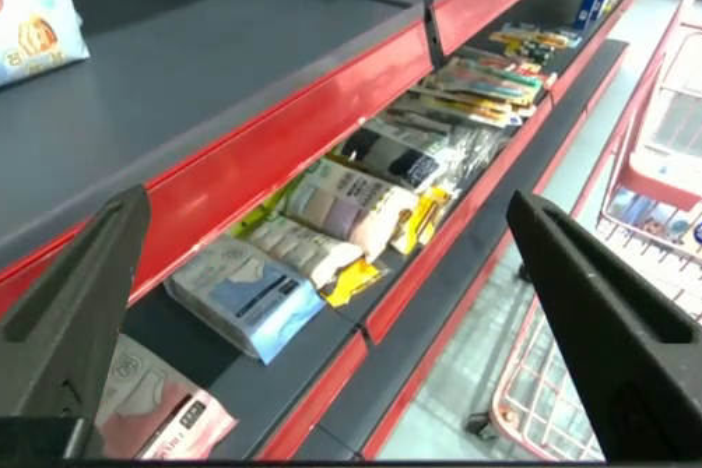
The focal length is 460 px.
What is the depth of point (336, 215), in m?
0.717
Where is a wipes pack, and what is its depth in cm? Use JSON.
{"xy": [244, 292], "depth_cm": 61.2}
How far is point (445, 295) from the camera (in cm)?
111.7
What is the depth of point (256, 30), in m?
0.303
